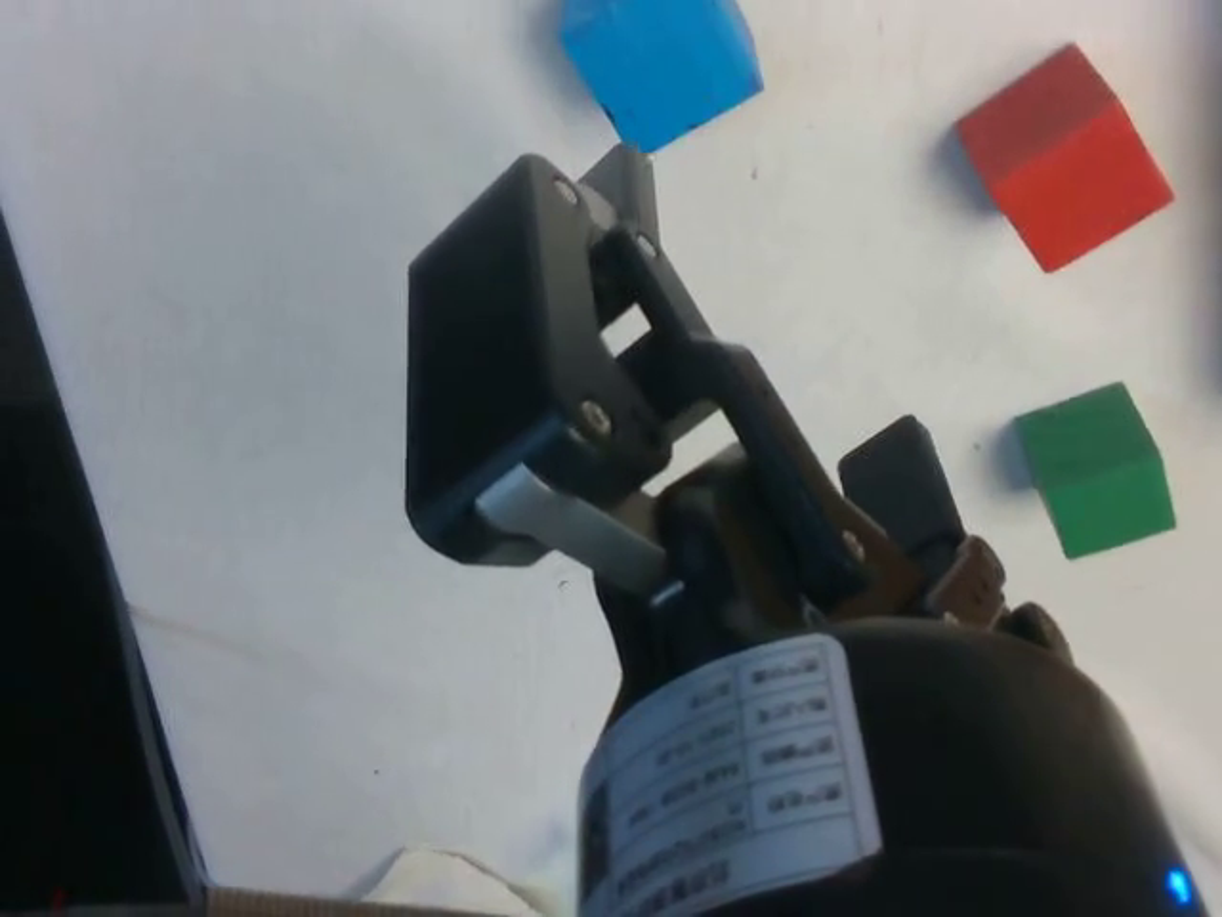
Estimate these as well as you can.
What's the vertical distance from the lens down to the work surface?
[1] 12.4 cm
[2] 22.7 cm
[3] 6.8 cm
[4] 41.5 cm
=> [4] 41.5 cm
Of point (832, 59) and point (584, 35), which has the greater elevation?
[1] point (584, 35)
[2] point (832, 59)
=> [1] point (584, 35)
